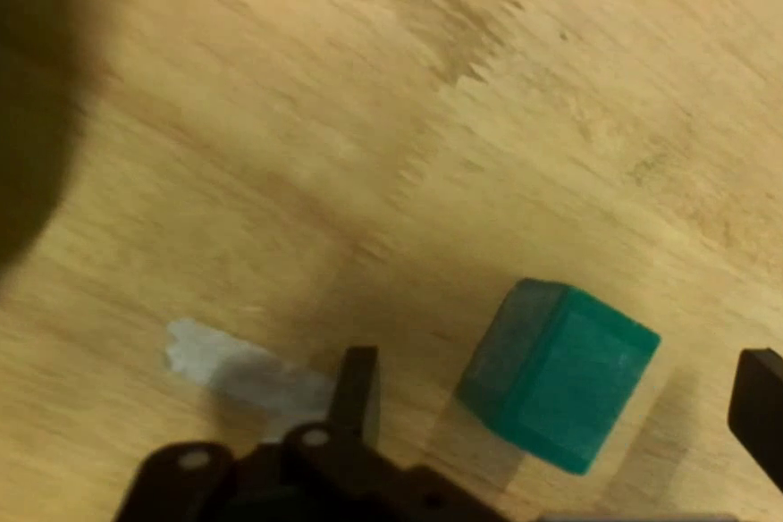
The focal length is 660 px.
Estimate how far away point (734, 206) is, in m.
0.168
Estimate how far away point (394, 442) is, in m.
0.158
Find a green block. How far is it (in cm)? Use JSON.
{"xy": [564, 354], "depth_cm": 13.0}
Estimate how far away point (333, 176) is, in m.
0.148
